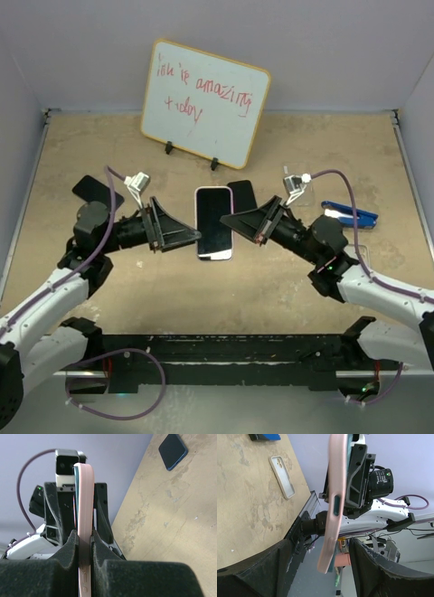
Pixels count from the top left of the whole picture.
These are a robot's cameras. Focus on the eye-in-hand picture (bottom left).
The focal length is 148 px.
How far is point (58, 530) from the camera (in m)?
0.220
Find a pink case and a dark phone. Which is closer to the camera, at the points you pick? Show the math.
Pink case: pixel (85, 502), depth ≈ 11.4 cm
Dark phone: pixel (173, 450), depth ≈ 45.1 cm
Comparison: 11.4 < 45.1
Closer: pink case
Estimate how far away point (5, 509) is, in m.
0.710
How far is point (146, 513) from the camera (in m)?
0.492
